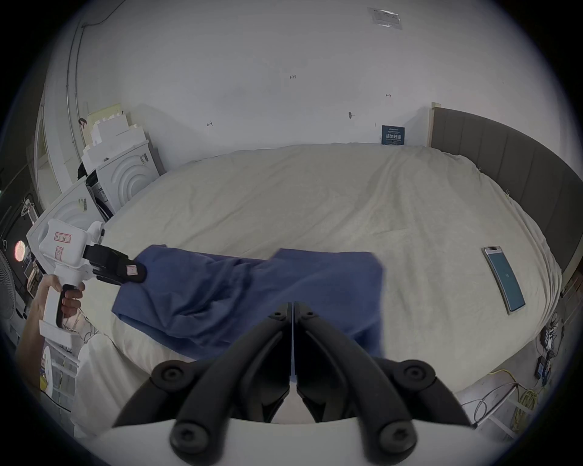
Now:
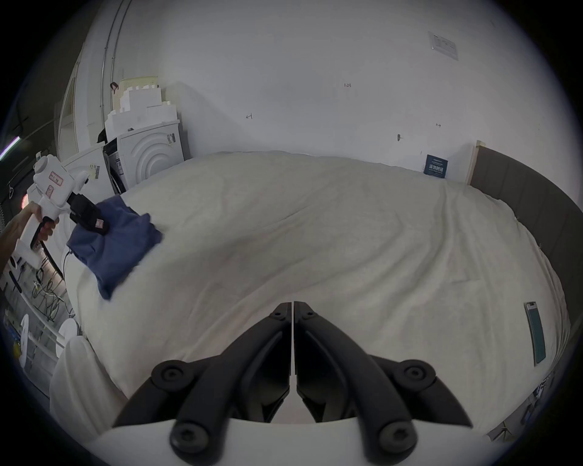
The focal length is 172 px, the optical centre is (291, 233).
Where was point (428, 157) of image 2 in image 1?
[383, 127]
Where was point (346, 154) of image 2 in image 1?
[302, 140]
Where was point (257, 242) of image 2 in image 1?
[212, 230]
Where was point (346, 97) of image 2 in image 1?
[294, 88]
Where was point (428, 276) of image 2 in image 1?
[343, 232]
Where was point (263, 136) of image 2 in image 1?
[225, 140]
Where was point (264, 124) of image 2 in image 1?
[224, 128]
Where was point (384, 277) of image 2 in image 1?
[300, 237]
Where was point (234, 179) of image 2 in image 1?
[200, 186]
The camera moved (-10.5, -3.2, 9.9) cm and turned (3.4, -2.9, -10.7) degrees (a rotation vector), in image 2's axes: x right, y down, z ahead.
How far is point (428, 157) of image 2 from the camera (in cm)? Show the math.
Match in image 1: (383, 127)
Lens distortion: too large to triangulate
Depth: about 80.8 cm
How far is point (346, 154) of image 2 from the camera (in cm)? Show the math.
Match in image 1: (302, 140)
Lens distortion: too large to triangulate
Depth: about 97.9 cm
